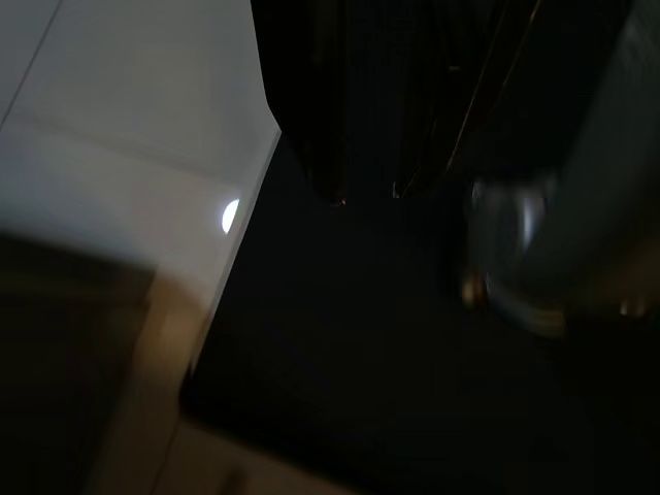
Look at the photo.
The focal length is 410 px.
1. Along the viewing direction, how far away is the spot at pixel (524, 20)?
2.6 inches
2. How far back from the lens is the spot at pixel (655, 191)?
6.4 inches
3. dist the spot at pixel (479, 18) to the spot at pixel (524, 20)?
0.3 inches
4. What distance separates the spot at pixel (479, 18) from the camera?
2.5 inches
